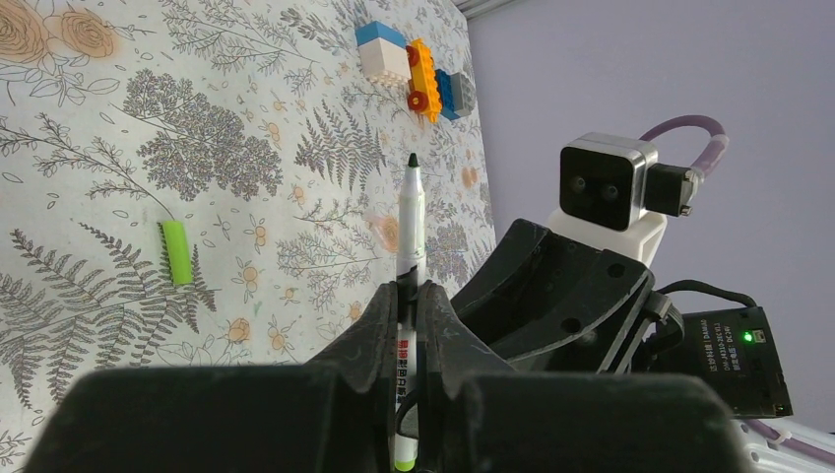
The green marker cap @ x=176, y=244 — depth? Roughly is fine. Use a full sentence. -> The distance between the lens and the green marker cap @ x=176, y=244 is 11 in.
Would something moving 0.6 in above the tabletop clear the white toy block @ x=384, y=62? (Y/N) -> N
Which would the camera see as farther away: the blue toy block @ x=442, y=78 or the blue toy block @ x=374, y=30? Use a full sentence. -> Between the blue toy block @ x=442, y=78 and the blue toy block @ x=374, y=30, the one lying at greater depth is the blue toy block @ x=442, y=78.
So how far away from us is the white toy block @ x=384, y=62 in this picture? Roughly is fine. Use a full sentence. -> In camera coordinates, the white toy block @ x=384, y=62 has a depth of 20 in.
